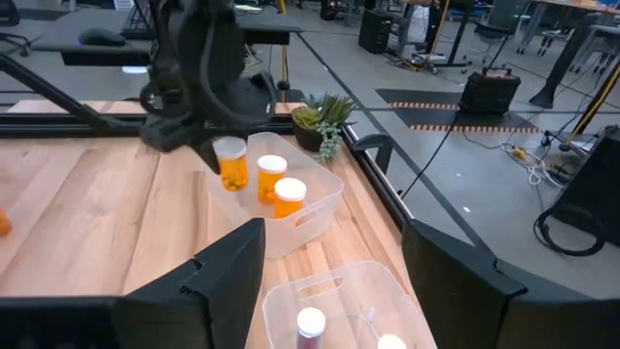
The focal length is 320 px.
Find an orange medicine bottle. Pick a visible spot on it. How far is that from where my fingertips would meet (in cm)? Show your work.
Where the fingertips would meet: at (338, 230), depth ≈ 10.9 cm
Orange medicine bottle: at (231, 167), depth ≈ 42.0 cm
Forward = object depth − fingertip depth = 42.0 − 10.9 = 31.1 cm
Right of the fingertips ≈ -11.3 cm
Down from the fingertips ≈ -3.1 cm
Distance = √(forward² + right² + down²) = √(31.1² + (-11.3)² + (-3.1)²) = 33.2 cm
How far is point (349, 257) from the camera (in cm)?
44.9
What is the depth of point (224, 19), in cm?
28.4
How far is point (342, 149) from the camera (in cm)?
69.5
